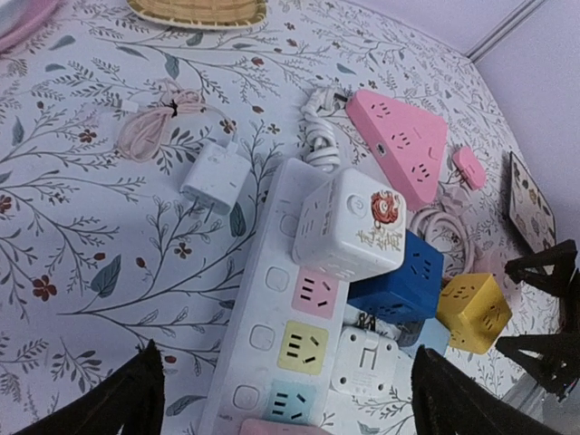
If the round power button stays put, which way does the white plug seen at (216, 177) go to reach it, right or left?
Answer: right
Which vertical direction in the image should the gripper move in to line up with the white plug?
Answer: up
